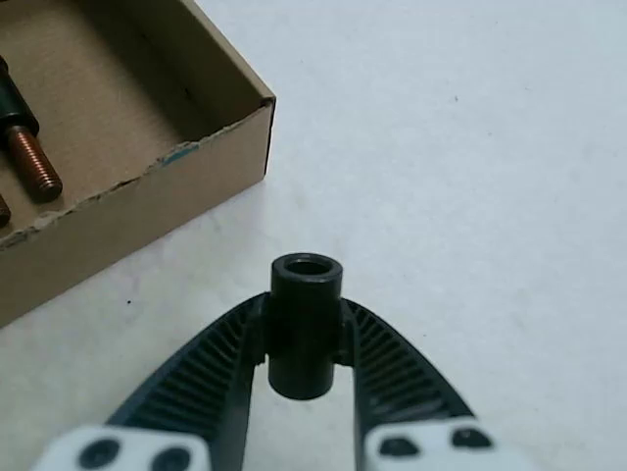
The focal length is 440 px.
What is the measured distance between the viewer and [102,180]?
202 millimetres

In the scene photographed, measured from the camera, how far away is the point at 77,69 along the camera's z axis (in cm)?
22.4

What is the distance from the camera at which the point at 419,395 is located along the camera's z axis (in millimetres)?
92

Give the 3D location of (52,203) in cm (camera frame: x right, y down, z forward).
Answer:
(-11.7, -1.4, 19.2)

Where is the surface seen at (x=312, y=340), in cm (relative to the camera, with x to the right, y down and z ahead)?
(-0.3, 2.9, 12.3)

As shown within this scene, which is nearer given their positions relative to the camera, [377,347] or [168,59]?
[377,347]

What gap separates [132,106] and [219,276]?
0.336 feet

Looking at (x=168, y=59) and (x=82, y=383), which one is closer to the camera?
(x=82, y=383)

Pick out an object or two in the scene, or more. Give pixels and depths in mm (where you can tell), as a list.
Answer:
- black sleeve (306,318): 121 mm
- box (148,201)

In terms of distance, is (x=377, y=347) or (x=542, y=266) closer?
(x=377, y=347)

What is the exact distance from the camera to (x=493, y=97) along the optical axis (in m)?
0.251

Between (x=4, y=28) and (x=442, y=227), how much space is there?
0.798 feet

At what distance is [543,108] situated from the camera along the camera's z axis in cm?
25.3

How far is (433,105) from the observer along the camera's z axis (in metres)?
0.243

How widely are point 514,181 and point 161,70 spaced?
19.2 centimetres

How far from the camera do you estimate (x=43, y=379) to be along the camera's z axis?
0.163 m

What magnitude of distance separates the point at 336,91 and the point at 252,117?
86 mm

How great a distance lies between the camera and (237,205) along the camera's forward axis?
20.1cm
